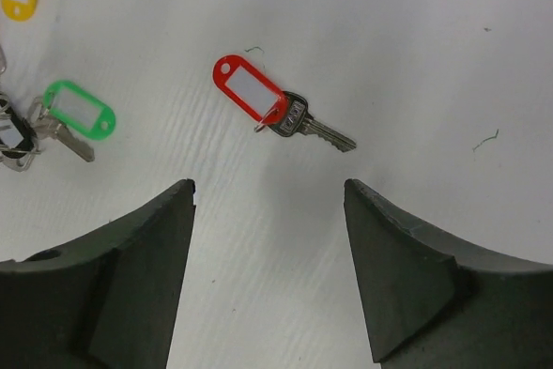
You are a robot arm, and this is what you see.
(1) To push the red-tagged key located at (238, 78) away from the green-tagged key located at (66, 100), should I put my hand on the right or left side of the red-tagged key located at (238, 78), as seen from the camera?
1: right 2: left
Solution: 2
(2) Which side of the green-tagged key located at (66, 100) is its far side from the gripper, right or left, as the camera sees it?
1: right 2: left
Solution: 2
